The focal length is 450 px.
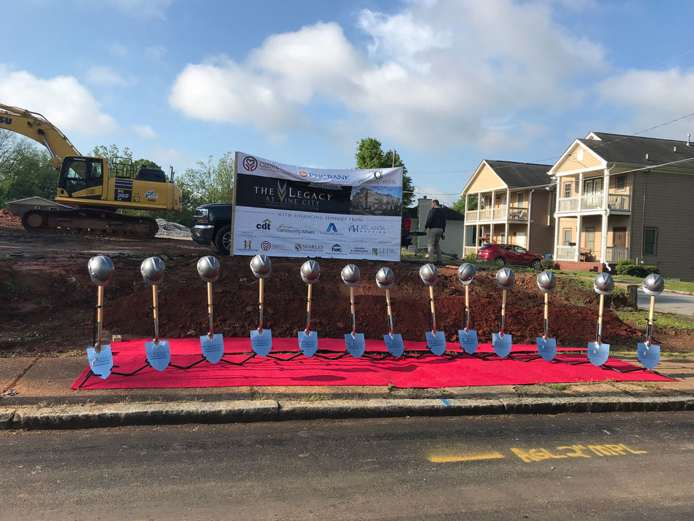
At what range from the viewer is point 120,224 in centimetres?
2027

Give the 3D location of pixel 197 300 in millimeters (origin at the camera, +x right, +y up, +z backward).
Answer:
(-2519, -668, -7645)

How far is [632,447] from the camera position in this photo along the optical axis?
13.9 feet

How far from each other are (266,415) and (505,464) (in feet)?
7.33

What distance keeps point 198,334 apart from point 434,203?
27.3 ft

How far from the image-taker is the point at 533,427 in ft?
15.1

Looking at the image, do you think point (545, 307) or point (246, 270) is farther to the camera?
point (246, 270)

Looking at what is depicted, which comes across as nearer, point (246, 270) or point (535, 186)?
point (246, 270)

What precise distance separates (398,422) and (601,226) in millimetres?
30965

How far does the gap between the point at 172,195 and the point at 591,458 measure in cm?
1983

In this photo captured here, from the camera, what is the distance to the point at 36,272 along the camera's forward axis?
8484mm

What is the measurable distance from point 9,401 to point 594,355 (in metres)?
6.96

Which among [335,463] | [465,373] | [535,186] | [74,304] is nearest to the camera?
[335,463]

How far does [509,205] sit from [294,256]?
105 ft

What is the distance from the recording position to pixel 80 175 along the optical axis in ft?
63.1

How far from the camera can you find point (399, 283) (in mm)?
9477

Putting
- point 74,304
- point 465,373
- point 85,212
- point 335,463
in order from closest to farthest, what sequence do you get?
point 335,463 → point 465,373 → point 74,304 → point 85,212

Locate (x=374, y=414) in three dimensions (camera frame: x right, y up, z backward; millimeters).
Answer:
(283, -1585, -4684)

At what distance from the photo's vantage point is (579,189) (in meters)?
32.1

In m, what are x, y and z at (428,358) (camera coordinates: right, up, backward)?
(1.18, -1.41, -6.54)

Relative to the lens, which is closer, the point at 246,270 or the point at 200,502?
the point at 200,502

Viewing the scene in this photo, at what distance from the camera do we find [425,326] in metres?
7.78

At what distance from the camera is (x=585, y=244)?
105 ft
